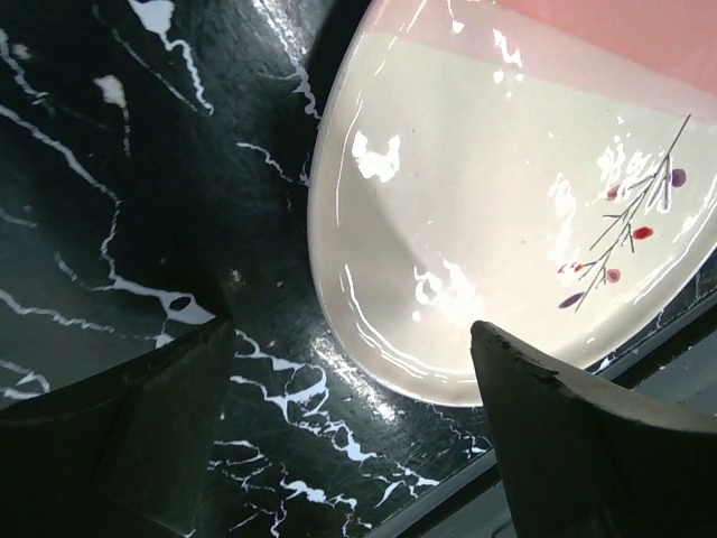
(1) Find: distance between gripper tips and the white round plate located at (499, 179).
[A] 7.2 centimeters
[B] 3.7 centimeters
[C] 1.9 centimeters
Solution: [A]
